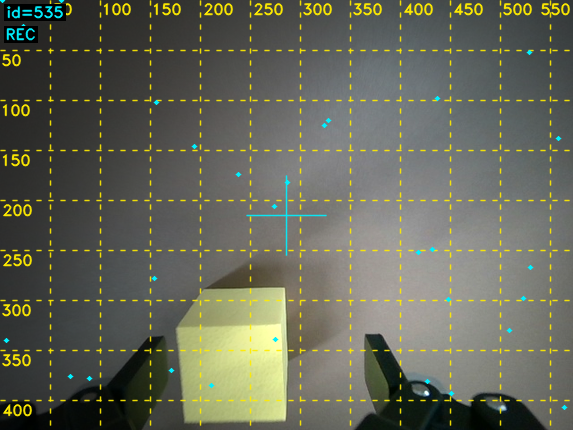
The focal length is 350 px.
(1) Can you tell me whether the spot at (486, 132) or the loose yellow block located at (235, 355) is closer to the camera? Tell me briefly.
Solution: The loose yellow block located at (235, 355) is nearer.
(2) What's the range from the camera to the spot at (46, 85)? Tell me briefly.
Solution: 23.9 centimeters.
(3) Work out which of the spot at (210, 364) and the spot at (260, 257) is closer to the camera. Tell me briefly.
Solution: I'd say the spot at (210, 364).
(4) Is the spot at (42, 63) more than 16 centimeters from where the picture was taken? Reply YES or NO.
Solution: YES
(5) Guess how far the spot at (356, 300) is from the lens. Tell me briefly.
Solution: 25.6 centimeters, roughly.
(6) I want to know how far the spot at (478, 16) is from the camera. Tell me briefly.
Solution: Looks like 22.6 centimeters.
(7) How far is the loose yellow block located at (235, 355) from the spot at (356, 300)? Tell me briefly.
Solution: It's about 10.1 centimeters.
